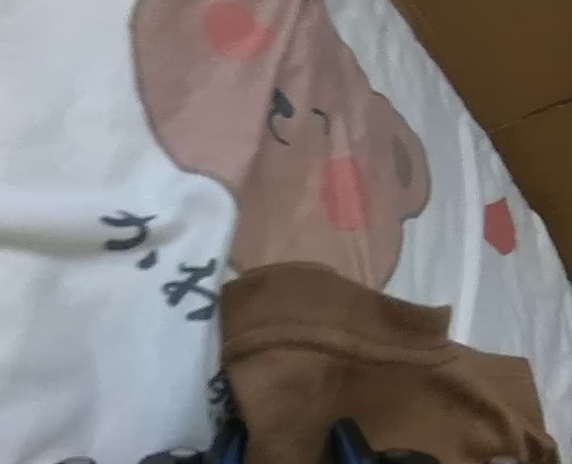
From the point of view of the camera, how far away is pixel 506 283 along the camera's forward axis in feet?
1.14

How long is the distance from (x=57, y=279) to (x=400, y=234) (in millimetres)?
183

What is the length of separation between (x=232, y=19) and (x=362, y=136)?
0.311 ft

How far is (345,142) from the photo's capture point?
0.24 m

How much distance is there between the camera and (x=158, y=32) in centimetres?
16.6

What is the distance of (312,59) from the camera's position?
235 mm

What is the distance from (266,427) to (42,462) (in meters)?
0.06

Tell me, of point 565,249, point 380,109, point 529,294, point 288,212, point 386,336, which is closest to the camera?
point 386,336

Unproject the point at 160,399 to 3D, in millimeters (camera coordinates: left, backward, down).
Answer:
(35, -124, 45)

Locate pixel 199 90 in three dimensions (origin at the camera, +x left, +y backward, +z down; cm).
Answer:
(3.2, -17.2, -5.3)

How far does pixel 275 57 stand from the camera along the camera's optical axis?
20.2cm

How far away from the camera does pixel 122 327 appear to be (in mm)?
125

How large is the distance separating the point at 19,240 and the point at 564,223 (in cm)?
53.3

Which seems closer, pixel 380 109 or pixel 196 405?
pixel 196 405

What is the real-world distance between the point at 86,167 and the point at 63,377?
6.0 centimetres

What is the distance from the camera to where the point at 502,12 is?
39.0cm

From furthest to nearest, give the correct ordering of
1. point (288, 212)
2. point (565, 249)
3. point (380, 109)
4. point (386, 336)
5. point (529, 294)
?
point (565, 249) → point (529, 294) → point (380, 109) → point (288, 212) → point (386, 336)

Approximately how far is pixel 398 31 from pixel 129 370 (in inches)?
12.67

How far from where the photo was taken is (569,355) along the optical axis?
0.43 meters

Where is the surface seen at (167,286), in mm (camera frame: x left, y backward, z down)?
(34, -136, 15)

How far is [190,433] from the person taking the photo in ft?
0.41

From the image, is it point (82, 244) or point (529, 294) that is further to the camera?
point (529, 294)

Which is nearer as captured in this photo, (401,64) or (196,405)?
(196,405)
